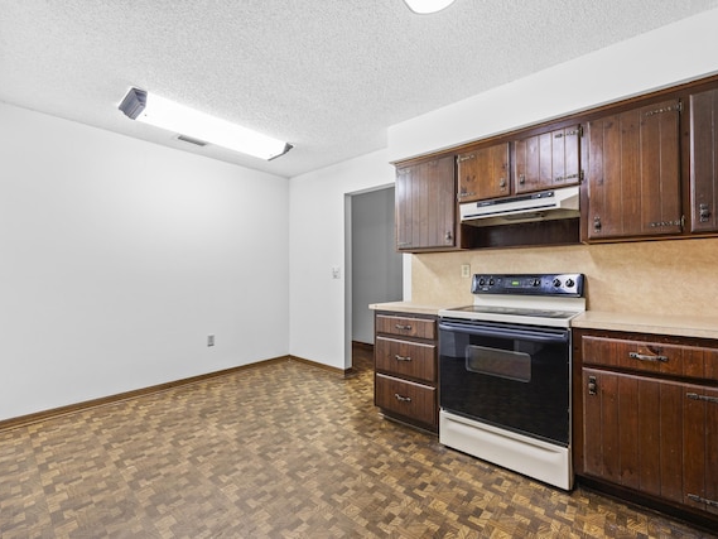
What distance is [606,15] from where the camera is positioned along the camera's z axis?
5.90 ft

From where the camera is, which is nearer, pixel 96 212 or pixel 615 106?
pixel 615 106

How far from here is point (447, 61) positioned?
2.23 meters

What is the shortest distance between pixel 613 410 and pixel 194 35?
298 cm

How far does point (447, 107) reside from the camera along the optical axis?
2.81 metres

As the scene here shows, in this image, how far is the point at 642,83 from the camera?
1928 mm

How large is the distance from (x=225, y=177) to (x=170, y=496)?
10.8ft

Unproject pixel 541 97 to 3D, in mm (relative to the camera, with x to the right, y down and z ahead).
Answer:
(1185, -1110, 2305)

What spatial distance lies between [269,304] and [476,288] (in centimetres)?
280

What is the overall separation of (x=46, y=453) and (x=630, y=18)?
168 inches

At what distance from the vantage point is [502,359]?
7.13 feet

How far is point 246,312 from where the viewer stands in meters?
4.44

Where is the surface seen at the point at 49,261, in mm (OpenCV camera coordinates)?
(-2524, -62, 3023)

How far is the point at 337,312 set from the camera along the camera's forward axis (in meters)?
4.31

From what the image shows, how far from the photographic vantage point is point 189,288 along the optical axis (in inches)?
155

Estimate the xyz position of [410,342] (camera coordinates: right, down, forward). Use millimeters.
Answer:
(391, 549, 2701)

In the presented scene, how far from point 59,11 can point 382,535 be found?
2.97m

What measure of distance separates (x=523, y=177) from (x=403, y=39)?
3.75 feet

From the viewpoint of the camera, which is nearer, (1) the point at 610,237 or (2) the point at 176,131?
(1) the point at 610,237

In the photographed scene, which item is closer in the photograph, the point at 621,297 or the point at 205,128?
the point at 621,297

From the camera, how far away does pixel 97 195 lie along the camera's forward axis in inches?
129
